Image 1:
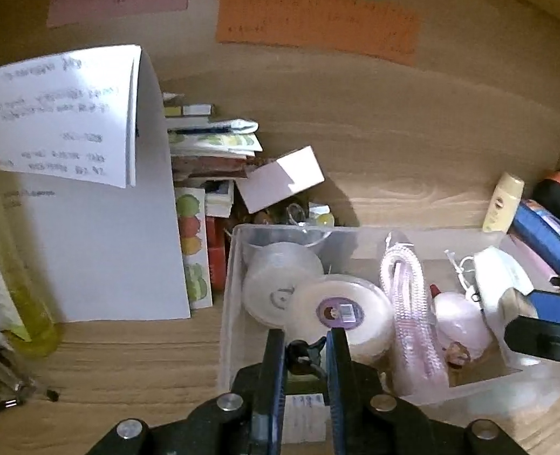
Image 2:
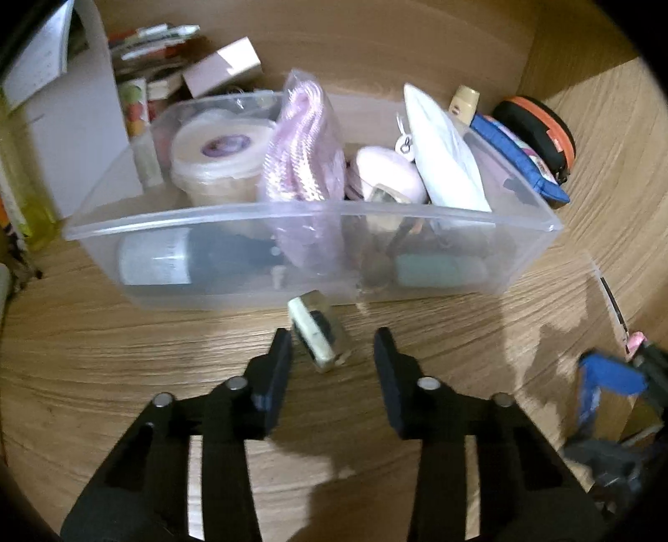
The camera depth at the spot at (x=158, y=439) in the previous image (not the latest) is 0.067 meters.
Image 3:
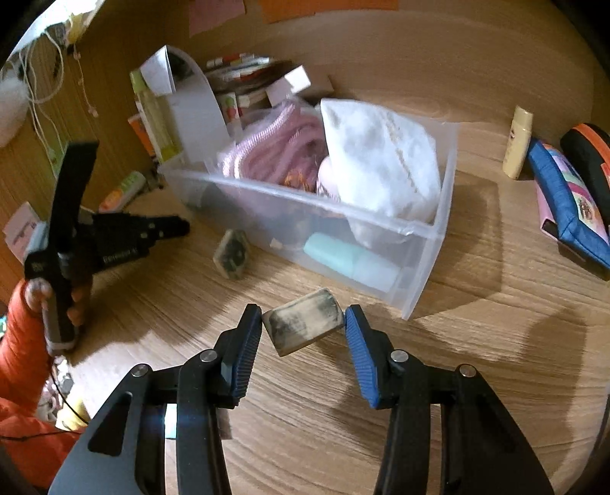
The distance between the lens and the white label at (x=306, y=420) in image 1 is 0.155 meters.
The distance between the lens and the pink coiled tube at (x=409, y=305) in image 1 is 0.178 meters.
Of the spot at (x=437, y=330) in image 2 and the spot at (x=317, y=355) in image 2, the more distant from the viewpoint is the spot at (x=437, y=330) in image 2.
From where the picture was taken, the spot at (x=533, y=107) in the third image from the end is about 0.348 meters away.
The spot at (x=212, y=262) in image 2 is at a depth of 0.101 meters.
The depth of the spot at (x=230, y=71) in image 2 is 0.170 meters.
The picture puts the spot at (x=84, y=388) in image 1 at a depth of 0.195 meters.
